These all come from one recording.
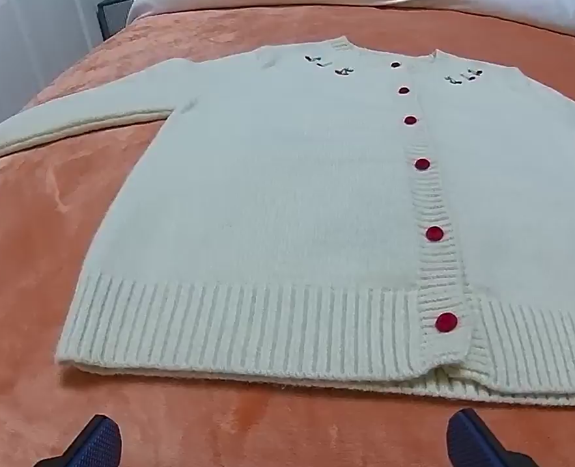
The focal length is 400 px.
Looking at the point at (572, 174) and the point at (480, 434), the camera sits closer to the point at (480, 434).
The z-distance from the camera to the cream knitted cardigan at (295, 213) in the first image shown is 0.286 m.
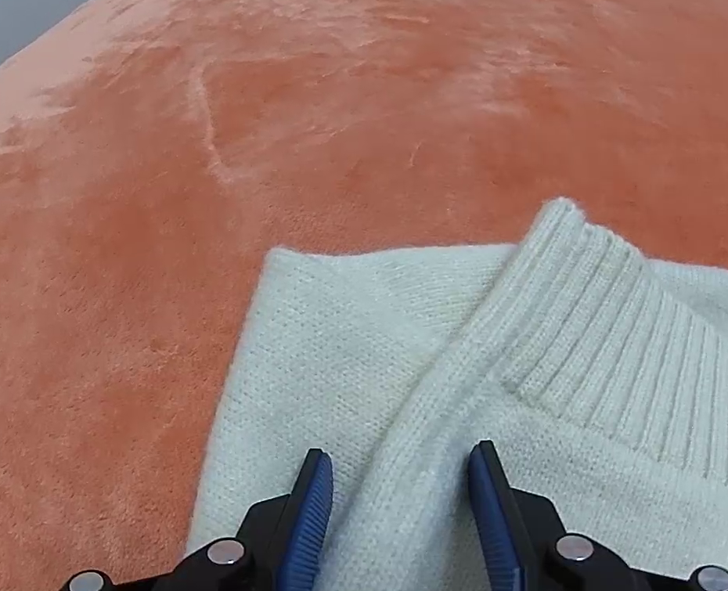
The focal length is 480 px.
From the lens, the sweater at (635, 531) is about 0.107 m away.
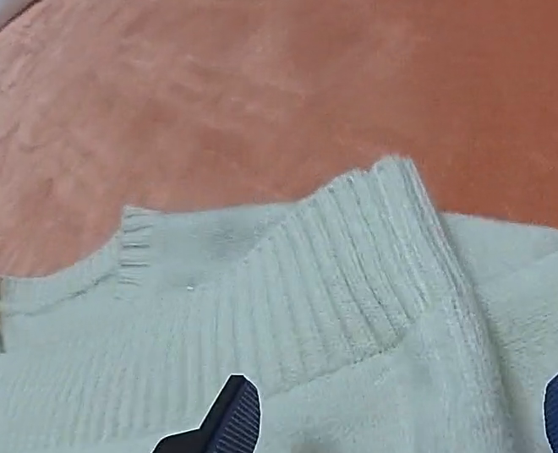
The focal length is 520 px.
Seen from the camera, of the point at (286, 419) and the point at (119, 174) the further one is the point at (119, 174).
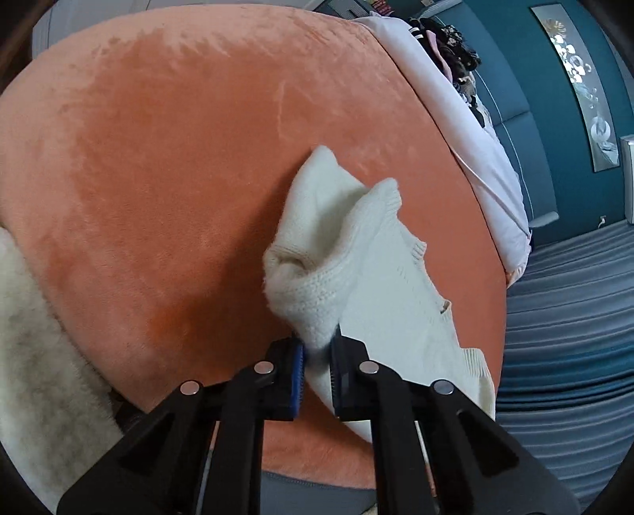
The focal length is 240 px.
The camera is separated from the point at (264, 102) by 0.223 m.
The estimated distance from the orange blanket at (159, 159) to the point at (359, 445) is 0.356 m.
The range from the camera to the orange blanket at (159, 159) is 0.143 m.
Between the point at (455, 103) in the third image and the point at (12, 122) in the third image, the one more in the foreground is the point at (455, 103) in the third image.
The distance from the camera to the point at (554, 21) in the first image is 0.884 m.
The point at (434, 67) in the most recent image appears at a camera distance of 0.621 m.
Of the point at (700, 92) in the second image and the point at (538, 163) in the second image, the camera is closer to the point at (538, 163) in the second image.
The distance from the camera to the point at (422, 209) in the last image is 0.440 m.
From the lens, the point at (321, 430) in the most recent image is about 0.200 m away.
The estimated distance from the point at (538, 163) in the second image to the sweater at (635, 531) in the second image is 0.161 m.
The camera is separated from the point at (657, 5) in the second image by 0.375 m.
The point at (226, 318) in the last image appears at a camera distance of 0.164 m.
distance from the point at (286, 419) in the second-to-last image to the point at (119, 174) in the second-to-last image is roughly 0.217 m
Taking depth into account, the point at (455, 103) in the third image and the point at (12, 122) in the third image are 0.486 m apart.
